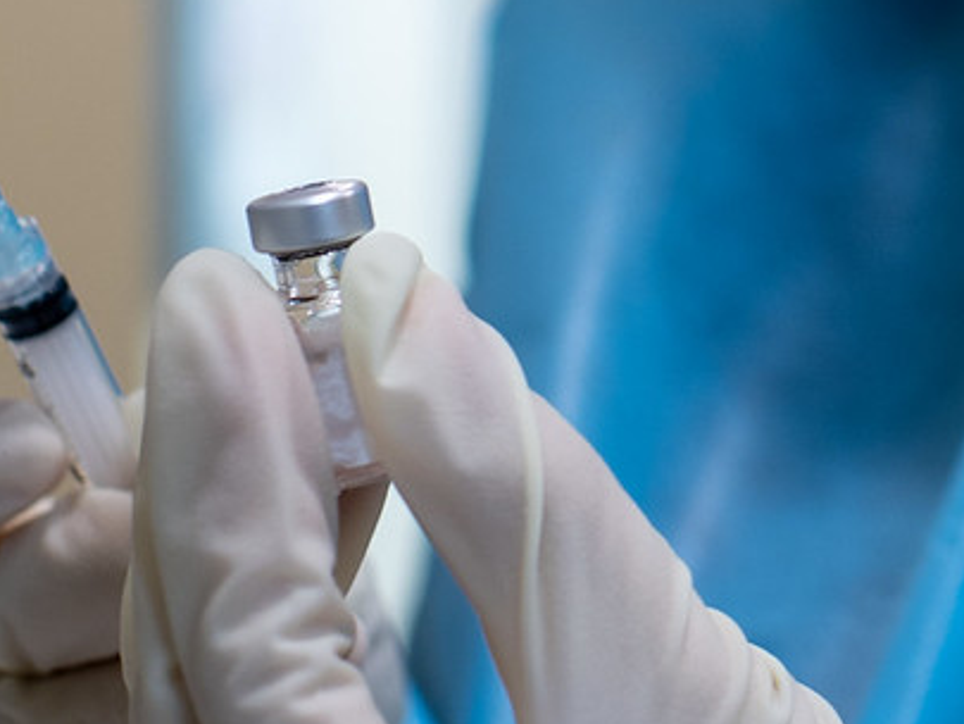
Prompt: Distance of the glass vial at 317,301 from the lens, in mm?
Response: 247 millimeters

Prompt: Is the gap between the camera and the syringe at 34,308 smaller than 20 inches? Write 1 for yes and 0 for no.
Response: 1

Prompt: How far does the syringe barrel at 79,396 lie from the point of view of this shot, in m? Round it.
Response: 0.28 meters

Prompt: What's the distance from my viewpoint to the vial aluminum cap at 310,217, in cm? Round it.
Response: 23 centimeters

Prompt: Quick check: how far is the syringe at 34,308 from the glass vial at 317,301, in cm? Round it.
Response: 4 centimeters

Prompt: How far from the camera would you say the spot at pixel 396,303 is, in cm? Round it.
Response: 23 centimeters

